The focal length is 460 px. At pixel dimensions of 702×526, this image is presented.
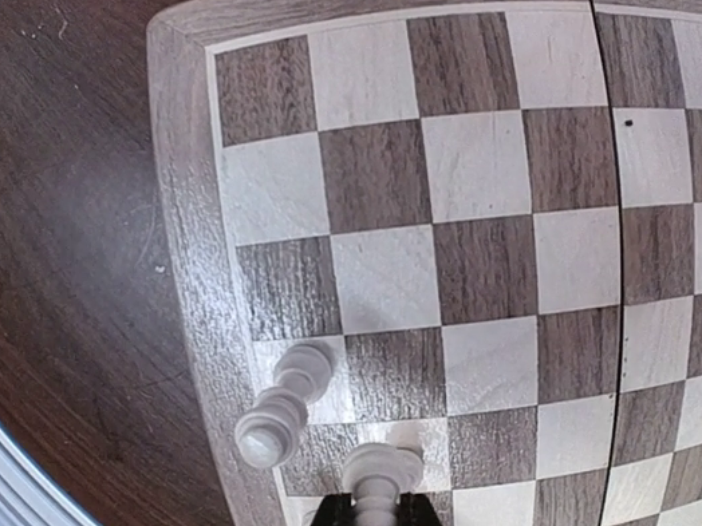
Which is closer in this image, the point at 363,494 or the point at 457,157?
the point at 363,494

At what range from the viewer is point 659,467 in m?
0.131

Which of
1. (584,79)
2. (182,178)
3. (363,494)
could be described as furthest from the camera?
(182,178)

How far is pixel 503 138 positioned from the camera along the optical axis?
122 mm

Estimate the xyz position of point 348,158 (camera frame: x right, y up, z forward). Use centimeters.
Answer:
(-0.1, 3.0, 12.9)

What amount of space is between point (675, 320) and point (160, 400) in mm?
202

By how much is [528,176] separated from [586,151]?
20 millimetres

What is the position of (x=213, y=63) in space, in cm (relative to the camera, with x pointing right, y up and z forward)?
(-4.3, 6.2, 12.9)

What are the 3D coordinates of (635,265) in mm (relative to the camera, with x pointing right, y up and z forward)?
(88, 0, 122)

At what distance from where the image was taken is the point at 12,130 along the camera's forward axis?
0.168 metres

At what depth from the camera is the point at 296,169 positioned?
0.430ft

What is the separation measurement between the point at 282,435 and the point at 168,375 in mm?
100

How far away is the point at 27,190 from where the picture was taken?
171mm

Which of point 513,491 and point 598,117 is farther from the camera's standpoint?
point 513,491

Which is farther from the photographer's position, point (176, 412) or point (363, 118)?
point (176, 412)

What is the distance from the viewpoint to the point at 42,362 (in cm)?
18.5

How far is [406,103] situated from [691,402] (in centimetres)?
14.3

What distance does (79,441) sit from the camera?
0.622 ft

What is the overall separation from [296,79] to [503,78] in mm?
60

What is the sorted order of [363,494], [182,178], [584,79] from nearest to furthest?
[363,494] < [584,79] < [182,178]

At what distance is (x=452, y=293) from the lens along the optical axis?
13.1cm

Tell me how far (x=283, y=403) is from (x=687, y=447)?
0.492ft

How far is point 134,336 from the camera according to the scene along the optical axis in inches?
6.87
